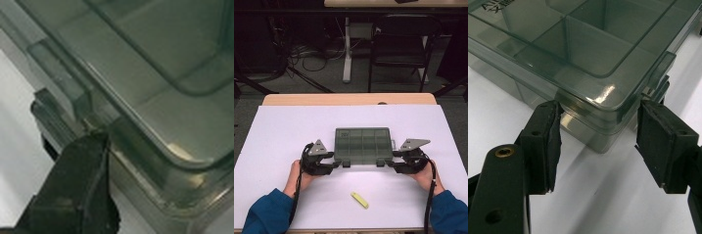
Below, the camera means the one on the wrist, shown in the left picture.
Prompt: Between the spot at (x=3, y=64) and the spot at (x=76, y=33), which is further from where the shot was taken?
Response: the spot at (x=3, y=64)

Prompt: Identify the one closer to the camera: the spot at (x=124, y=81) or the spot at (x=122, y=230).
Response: the spot at (x=124, y=81)

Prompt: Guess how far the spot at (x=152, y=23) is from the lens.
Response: 4.1 inches

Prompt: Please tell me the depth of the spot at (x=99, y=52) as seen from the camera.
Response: 3.6 inches

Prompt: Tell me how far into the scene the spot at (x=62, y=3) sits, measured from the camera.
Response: 4.0 inches

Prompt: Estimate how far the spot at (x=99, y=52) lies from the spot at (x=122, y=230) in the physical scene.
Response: 2.4 inches

